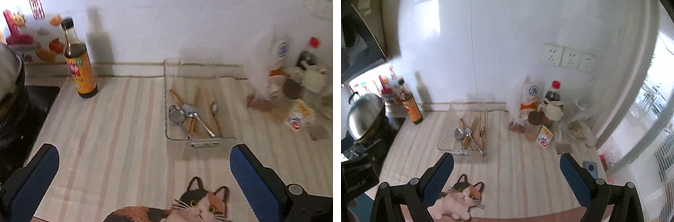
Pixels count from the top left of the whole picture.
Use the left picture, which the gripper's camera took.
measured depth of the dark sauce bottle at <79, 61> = 0.52 m
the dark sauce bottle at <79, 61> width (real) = 0.06 m
